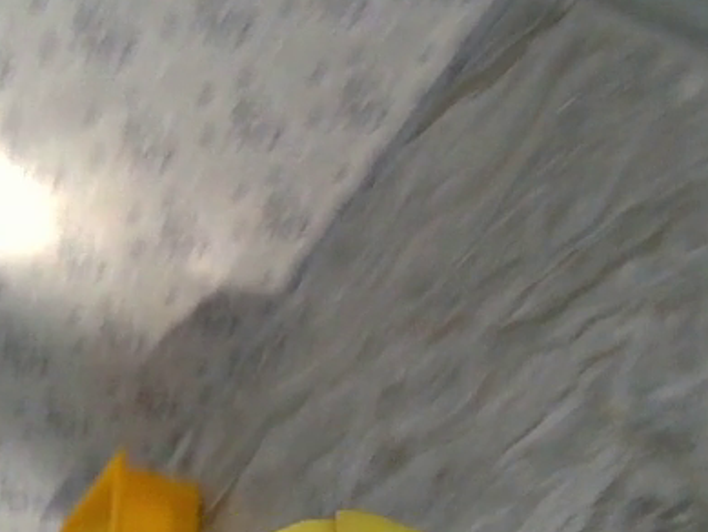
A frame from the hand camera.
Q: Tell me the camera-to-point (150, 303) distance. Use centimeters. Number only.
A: 62.5
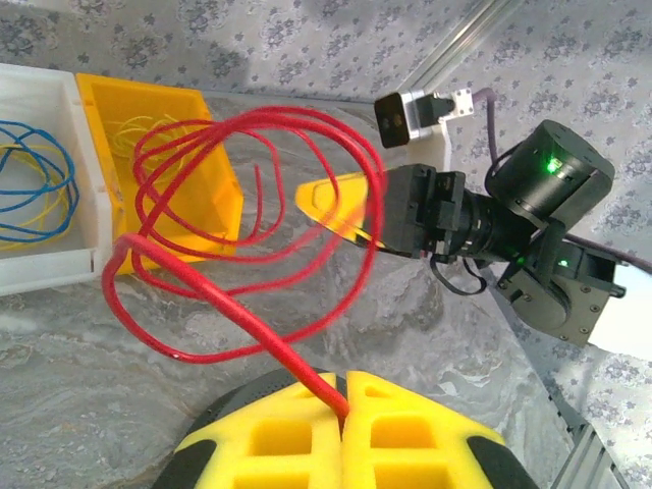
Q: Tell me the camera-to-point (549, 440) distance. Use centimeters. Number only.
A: 63.9
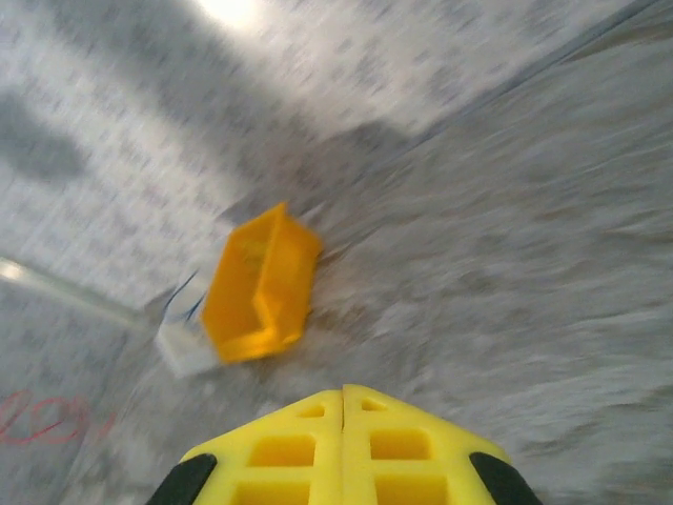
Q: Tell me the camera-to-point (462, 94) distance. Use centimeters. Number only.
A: 48.8
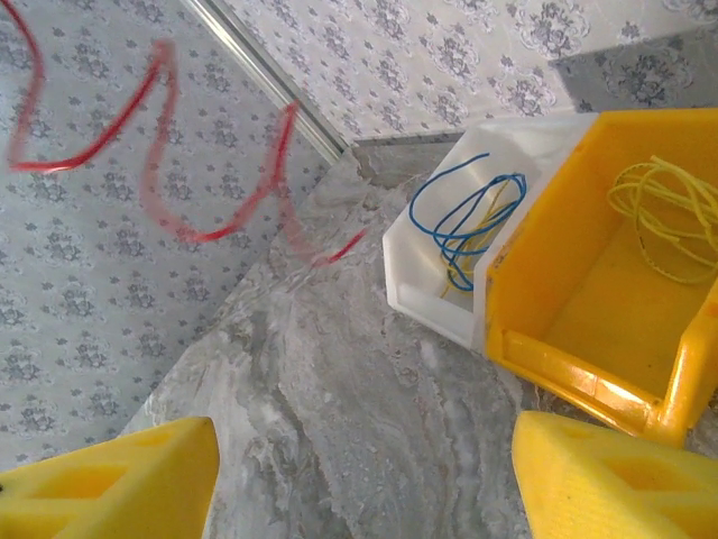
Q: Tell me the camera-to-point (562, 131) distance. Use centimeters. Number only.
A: 32.4
